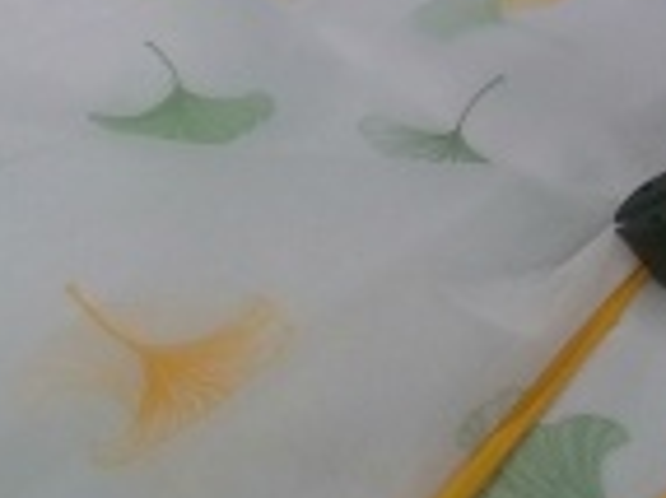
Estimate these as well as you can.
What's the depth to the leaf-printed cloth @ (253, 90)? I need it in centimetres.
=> Looks like 32.5 centimetres.
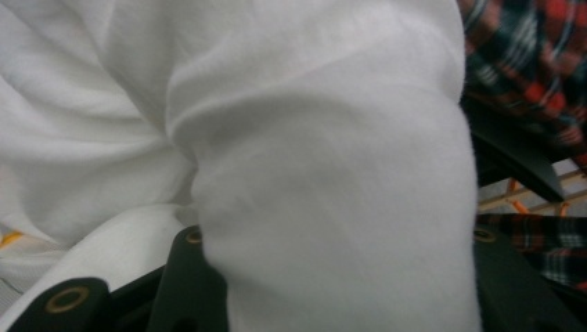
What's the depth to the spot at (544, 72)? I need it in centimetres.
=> Looks like 23.5 centimetres.
